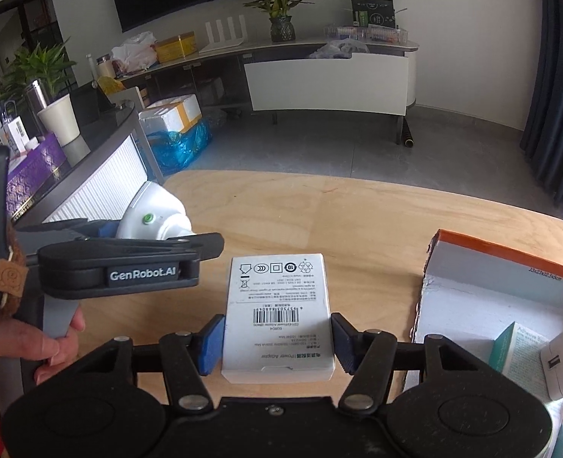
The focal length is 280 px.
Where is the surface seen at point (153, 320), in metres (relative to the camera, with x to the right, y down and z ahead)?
(-0.109, 0.076, 0.213)

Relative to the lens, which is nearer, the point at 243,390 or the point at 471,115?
the point at 243,390

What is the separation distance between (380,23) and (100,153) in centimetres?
121.1

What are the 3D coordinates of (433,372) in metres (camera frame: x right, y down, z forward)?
(0.042, 0.038, 0.062)

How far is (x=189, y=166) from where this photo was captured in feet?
3.877

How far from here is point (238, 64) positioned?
1.231 metres

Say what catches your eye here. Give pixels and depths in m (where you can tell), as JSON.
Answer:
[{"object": "white charger", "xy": [562, 362]}, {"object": "teal carton", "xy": [517, 351]}, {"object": "white power-adapter box", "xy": [278, 320], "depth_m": 0.124}]

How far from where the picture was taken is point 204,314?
214mm

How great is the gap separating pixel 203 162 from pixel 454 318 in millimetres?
1173

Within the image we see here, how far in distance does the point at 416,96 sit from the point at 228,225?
1371mm

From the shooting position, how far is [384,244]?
243mm

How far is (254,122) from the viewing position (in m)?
1.412

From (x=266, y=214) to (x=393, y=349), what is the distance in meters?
0.226

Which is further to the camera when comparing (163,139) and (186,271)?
(163,139)

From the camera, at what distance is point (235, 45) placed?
3.660ft

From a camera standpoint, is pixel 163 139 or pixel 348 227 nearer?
pixel 348 227

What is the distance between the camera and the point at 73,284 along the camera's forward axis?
103mm

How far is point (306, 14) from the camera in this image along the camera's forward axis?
1.061m
